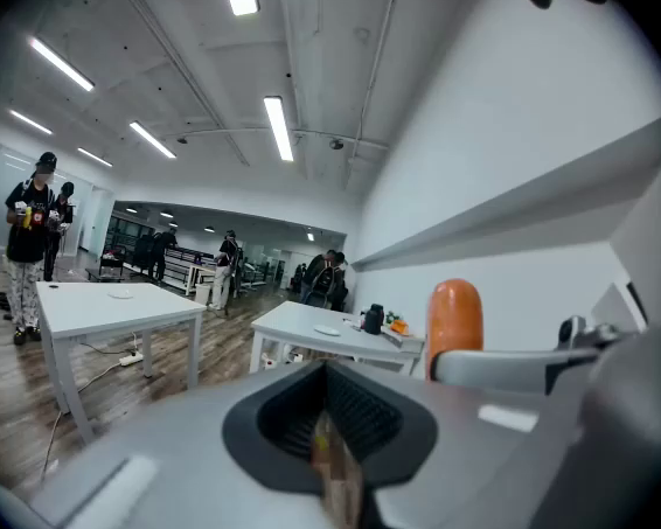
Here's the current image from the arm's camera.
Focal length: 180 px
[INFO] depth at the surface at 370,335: 1163 millimeters
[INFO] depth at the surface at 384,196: 2061 millimeters
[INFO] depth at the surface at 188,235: 4583 millimeters
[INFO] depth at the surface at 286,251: 5155 millimeters
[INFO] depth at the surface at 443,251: 1040 millimeters
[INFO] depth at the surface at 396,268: 1705 millimeters
